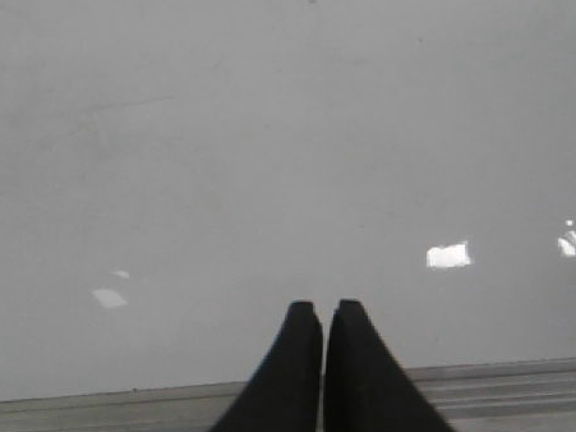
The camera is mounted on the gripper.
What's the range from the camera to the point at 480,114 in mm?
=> 163
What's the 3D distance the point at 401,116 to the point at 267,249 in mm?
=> 51
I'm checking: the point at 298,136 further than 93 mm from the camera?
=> yes
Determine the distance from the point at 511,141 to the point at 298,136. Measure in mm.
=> 57
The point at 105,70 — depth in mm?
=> 179
